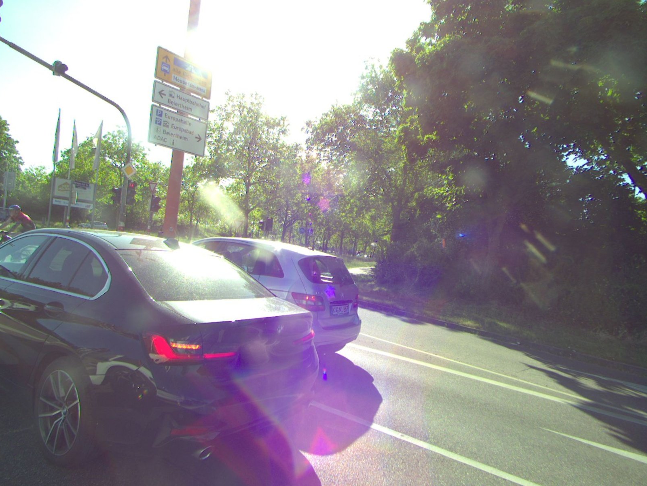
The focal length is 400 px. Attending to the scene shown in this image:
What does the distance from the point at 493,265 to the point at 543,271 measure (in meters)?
1.54

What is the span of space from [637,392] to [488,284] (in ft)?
24.0

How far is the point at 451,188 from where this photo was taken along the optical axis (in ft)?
48.5

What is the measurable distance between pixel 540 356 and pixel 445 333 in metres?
2.12

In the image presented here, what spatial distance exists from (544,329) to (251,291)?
10840mm

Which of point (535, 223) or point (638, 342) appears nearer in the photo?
point (638, 342)

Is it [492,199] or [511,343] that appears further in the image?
[492,199]

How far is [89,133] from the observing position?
3866 centimetres

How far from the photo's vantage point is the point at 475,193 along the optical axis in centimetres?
1374

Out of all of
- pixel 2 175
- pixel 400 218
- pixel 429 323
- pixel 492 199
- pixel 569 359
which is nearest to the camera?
pixel 569 359

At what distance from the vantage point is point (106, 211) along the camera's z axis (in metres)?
74.3

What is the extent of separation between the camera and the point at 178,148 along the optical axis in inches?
513

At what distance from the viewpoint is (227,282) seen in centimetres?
328

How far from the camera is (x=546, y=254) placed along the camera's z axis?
47.6ft

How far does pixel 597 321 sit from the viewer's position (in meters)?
11.1

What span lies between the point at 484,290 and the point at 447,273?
2.35 metres

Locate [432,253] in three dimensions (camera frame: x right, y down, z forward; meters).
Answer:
(4.24, 0.41, 15.63)

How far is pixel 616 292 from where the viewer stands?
1135 cm

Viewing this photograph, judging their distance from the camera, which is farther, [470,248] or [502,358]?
[470,248]

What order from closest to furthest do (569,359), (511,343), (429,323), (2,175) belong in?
(569,359) < (511,343) < (429,323) < (2,175)

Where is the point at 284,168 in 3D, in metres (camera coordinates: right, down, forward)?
(-3.32, -5.96, 33.29)

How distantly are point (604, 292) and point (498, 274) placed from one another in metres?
3.50

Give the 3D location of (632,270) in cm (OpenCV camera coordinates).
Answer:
(931, 80, 1232)
